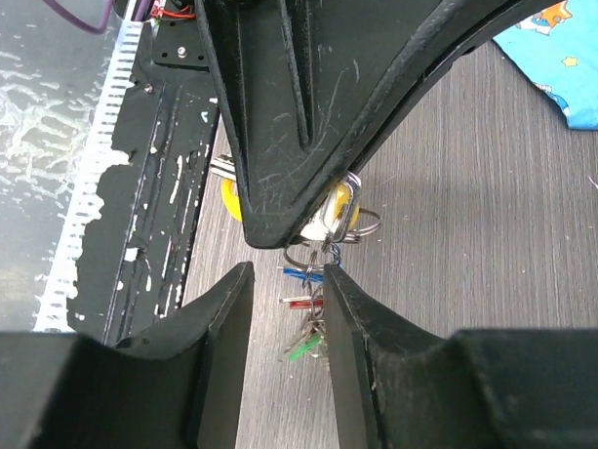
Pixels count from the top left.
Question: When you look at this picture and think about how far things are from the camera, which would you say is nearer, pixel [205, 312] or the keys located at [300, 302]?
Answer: pixel [205, 312]

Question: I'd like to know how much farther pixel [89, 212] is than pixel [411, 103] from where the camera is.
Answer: 26 cm

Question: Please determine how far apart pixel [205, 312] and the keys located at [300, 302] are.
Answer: 25 cm

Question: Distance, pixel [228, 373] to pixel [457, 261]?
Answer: 31 cm

